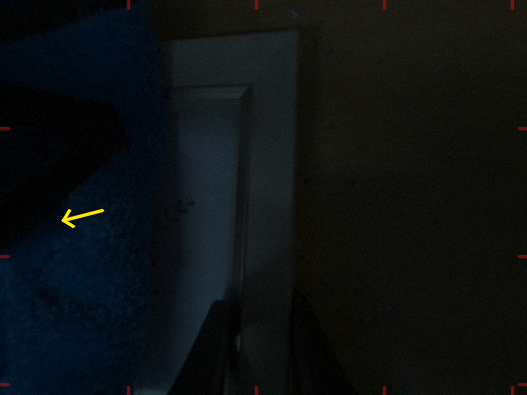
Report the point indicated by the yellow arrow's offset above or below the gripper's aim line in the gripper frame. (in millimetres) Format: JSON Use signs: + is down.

{"down_mm": -41}

